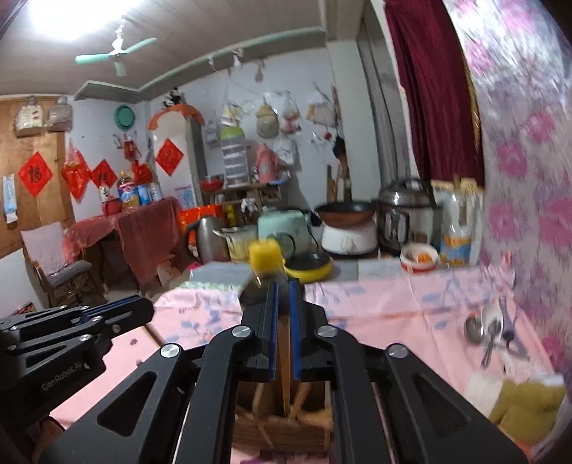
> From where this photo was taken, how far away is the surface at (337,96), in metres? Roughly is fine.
around 1.89 metres
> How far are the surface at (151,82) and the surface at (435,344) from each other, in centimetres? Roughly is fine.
around 316 centimetres
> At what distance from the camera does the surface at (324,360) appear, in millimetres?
around 68 millimetres
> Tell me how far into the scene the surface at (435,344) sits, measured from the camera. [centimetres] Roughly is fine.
around 32 centimetres
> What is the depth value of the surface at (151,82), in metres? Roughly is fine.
around 1.91 metres
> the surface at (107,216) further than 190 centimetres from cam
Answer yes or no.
no
